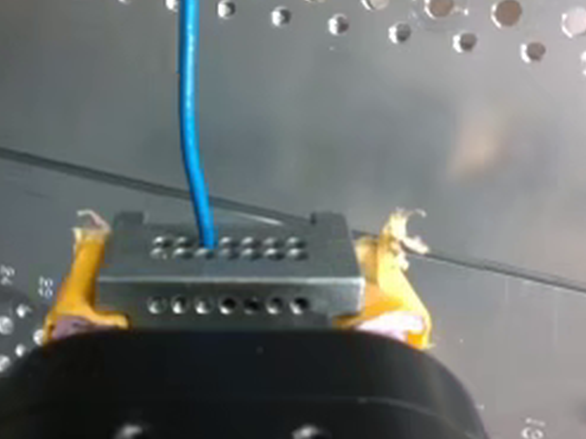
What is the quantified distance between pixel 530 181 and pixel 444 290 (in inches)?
1.83

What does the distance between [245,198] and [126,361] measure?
182mm

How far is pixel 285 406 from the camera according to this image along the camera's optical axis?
0.253ft

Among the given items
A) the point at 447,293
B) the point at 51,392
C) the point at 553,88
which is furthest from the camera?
the point at 447,293

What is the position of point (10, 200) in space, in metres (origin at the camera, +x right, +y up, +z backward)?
(-0.120, 0.008, -0.293)

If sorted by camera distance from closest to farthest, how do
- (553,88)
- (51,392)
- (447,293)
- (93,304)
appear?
(51,392) → (93,304) → (553,88) → (447,293)

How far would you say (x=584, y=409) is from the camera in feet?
0.82

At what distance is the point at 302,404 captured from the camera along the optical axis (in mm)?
78

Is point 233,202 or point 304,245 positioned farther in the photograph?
point 233,202

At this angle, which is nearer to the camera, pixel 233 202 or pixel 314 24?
pixel 314 24

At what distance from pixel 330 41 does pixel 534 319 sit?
115 millimetres

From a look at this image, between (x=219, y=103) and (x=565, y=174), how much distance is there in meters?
0.12

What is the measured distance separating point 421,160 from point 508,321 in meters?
0.06

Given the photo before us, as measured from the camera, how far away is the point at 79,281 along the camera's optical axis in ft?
0.40

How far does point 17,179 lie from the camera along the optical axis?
0.29 meters

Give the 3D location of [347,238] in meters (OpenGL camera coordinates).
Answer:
(0.009, -0.003, -0.126)

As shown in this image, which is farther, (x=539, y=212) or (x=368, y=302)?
(x=539, y=212)

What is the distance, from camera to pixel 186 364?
0.08 metres

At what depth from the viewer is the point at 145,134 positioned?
0.27 metres

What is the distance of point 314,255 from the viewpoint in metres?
0.12

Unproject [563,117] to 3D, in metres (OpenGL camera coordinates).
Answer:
(0.082, 0.031, -0.227)

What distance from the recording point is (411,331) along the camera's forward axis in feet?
0.40

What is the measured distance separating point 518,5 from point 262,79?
8.4cm
